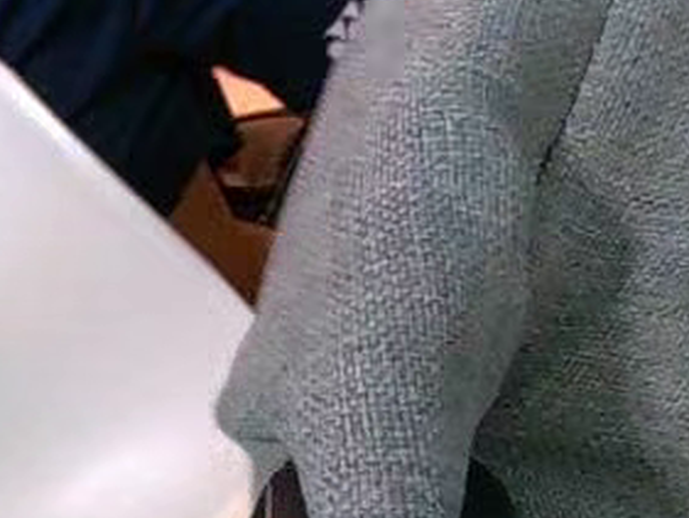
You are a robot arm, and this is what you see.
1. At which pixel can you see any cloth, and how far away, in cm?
(682, 259), 11.3 centimetres
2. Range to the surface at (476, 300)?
8.8 centimetres
